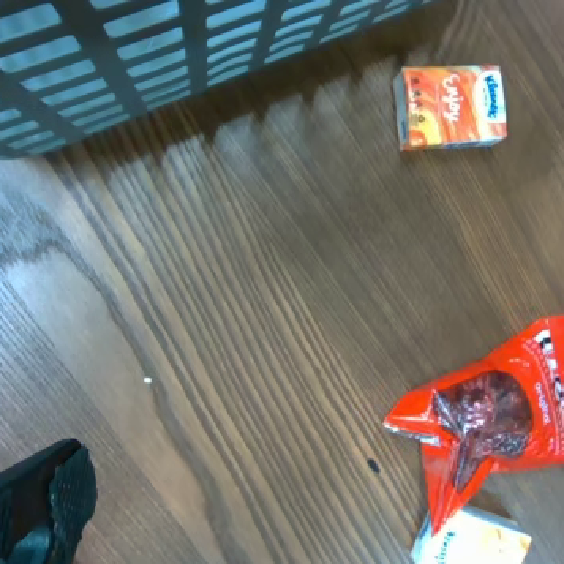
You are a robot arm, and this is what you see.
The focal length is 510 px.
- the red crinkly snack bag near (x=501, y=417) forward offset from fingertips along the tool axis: 19.9 cm
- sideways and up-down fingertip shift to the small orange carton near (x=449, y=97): 6.9 cm right, 3.4 cm up
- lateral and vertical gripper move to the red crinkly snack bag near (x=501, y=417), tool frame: 10.3 cm right, 15.8 cm down
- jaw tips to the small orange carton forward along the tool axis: 30.0 cm
